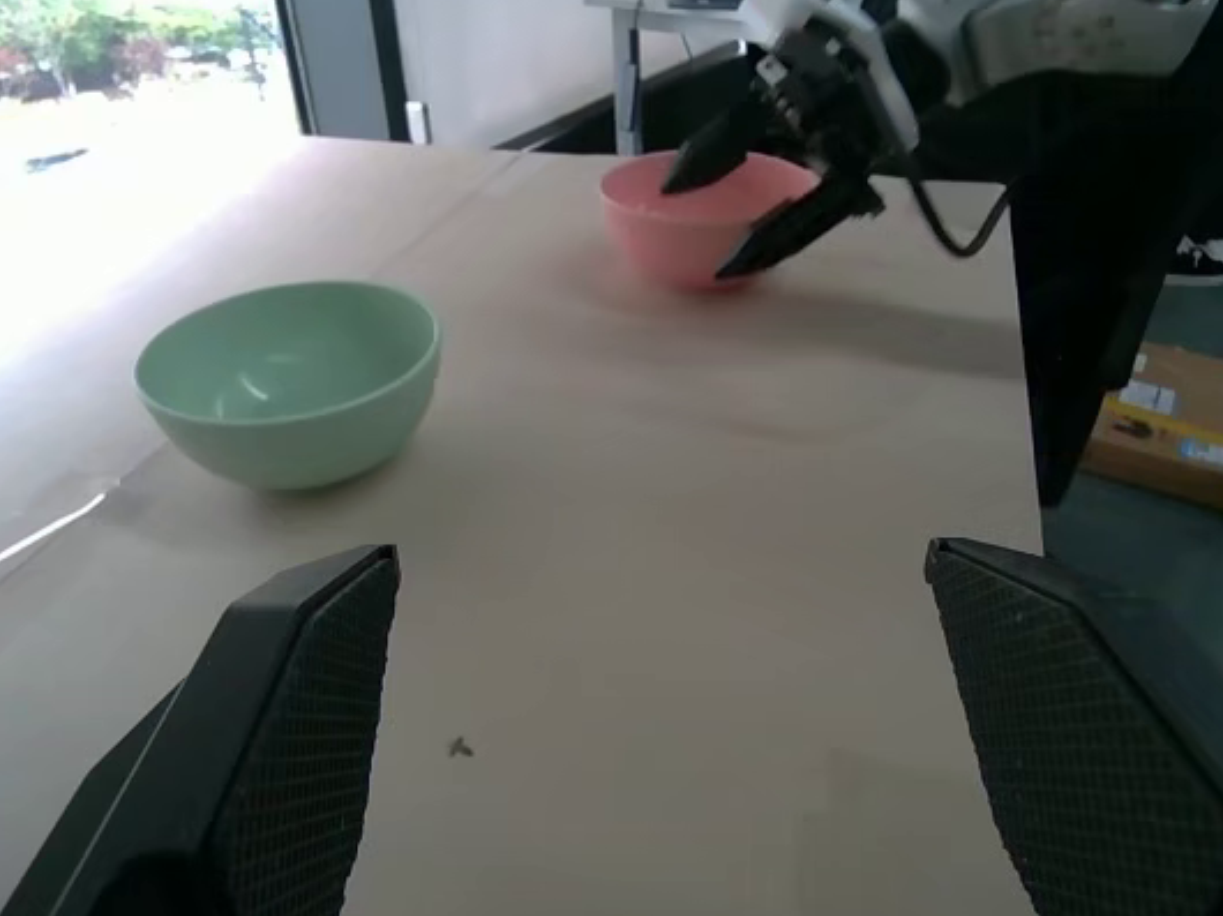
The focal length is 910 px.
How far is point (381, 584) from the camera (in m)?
0.097
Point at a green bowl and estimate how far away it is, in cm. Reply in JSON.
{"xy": [289, 381], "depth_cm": 43.4}
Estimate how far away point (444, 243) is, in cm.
61.6
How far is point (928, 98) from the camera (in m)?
0.425
